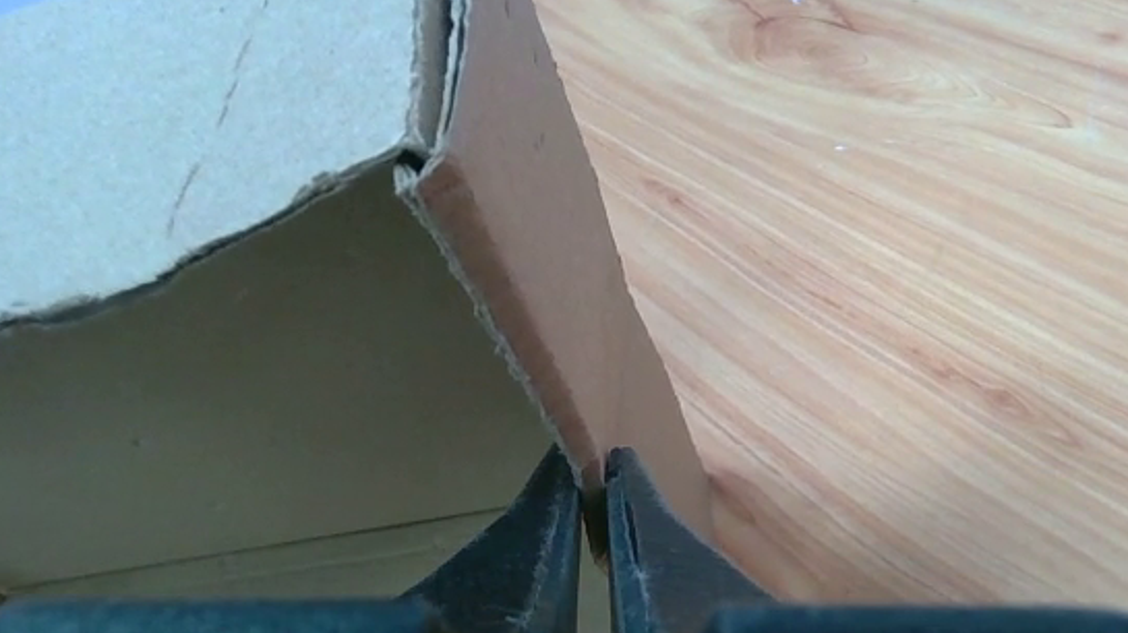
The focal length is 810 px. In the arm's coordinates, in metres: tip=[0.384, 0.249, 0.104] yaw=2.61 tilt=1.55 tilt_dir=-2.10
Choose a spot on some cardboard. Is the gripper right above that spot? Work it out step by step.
Cardboard: at (236, 160)
Going straight down, the gripper lands at: (565, 462)
Gap right in the picture ≈ -0.013 m
Gap up in the picture ≈ -0.010 m, ignoring height (the point only appears above the landing spot because of the viewpoint)
Picture right, in the arm's axes = (cos(yaw), sin(yaw)) = (cos(2.61), sin(2.61)) = (-0.862, 0.507)
Picture up, in the arm's axes = (-sin(yaw), cos(yaw)) = (-0.507, -0.862)
Move = gap right × picture right + gap up × picture up = -0.013 × (-0.862, 0.507) + (-0.010) × (-0.507, -0.862) = (0.016, 0.002) m
New position = tip + move = (0.384, 0.249) + (0.016, 0.002) = (0.400, 0.251) m
Distance to move = √(0.016² + 0.002²) = 0.016 m
Lined up (within 0.02 m)? 0.016 < 0.02, so yes
